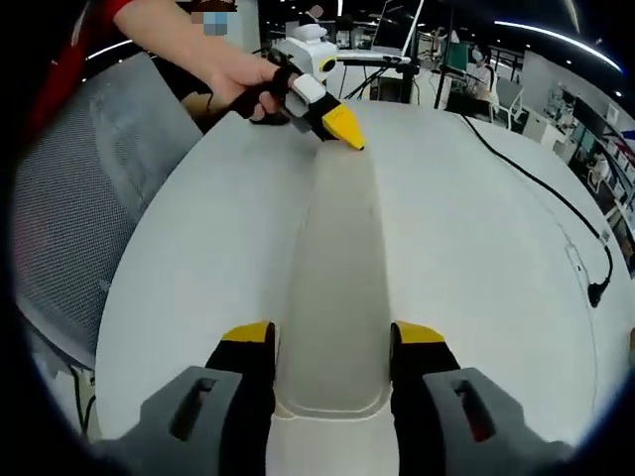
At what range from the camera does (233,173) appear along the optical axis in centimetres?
24.2

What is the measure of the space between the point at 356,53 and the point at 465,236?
0.473 meters

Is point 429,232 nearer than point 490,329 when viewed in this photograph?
No

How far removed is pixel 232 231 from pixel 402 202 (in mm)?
165

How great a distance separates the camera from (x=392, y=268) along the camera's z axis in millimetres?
154

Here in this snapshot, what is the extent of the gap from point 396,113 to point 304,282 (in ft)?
1.362

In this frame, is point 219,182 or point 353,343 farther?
point 219,182

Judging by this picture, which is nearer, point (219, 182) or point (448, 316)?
point (448, 316)

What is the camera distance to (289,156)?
0.851 feet

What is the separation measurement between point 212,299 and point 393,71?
2036mm

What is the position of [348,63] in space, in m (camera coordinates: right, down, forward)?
(0.053, -0.430, 0.408)

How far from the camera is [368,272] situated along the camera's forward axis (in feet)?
0.367

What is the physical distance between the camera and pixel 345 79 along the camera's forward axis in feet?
4.961

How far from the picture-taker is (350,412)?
6.1 cm

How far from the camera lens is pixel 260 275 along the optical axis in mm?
152

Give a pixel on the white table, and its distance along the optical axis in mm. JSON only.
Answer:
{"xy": [476, 248], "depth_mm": 161}

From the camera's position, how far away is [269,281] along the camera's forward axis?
0.490 ft

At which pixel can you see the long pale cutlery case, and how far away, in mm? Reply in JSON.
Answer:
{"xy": [337, 278], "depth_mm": 108}

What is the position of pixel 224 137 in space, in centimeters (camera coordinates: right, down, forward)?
(-18.8, -17.4, 32.3)
